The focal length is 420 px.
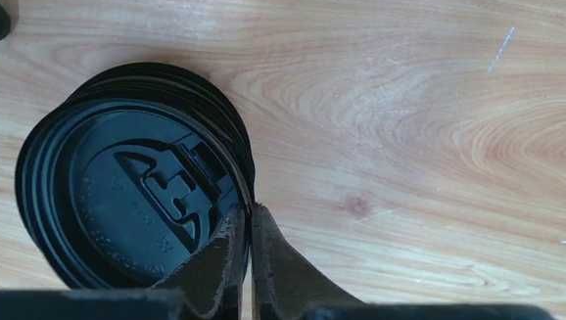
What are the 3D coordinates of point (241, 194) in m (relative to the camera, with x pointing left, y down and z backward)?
(0.015, 0.012, -0.146)

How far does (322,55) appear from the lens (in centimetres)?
20.4

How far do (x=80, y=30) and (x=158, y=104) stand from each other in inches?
3.07

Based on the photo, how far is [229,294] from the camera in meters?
0.076

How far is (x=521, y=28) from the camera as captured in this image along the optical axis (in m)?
0.206

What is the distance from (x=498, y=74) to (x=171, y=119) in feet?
0.528

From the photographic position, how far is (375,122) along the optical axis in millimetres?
219

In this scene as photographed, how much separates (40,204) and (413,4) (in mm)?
181

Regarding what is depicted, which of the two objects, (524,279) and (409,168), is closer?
(409,168)

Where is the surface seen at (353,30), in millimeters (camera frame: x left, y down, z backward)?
(-33, -60, -201)

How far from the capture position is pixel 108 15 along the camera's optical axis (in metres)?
0.189

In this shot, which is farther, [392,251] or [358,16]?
[392,251]

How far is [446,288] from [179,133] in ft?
0.650

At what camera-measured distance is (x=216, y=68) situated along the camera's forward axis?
20.2 cm

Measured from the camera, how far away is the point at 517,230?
252 mm

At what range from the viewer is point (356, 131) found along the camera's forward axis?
0.221m

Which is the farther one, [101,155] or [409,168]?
[409,168]

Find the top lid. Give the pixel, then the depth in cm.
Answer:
(132, 201), 16.2 cm
